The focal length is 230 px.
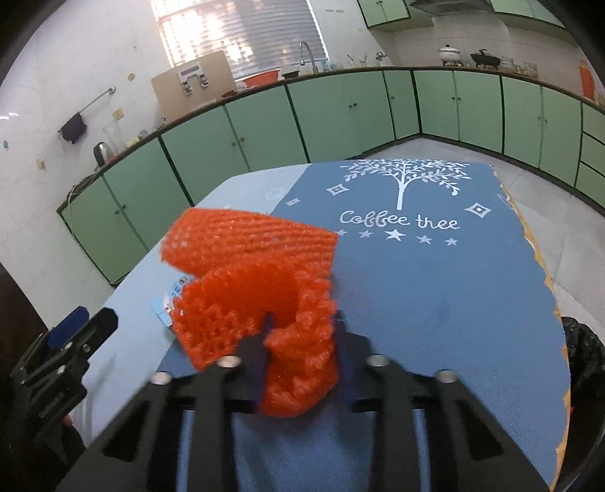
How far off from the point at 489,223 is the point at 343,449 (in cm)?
24.2

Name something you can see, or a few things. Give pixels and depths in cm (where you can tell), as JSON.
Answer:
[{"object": "orange foam fruit net", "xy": [261, 303]}, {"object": "blue worktop", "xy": [435, 303], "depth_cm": 14.8}, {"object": "black-lined bin", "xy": [584, 352]}]

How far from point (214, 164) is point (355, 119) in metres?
1.140

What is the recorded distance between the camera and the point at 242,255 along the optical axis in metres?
0.145

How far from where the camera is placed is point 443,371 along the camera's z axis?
0.213 feet

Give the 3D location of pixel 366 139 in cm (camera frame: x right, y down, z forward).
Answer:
(53.8, -100.2, 173.1)

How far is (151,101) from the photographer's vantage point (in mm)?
1236

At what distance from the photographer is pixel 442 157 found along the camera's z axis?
150.9 centimetres

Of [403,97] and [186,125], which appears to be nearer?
[186,125]

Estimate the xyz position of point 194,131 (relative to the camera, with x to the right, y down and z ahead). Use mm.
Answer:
(-666, -774, 1161)

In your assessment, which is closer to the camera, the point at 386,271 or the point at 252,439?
the point at 252,439

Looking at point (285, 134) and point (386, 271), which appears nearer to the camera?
point (386, 271)

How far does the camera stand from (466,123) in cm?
141.7

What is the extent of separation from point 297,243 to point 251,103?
1481 millimetres

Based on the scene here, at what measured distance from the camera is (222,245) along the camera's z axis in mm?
148

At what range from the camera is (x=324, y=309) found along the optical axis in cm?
10.0

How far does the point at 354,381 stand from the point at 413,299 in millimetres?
109

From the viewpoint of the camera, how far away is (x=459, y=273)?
159 millimetres
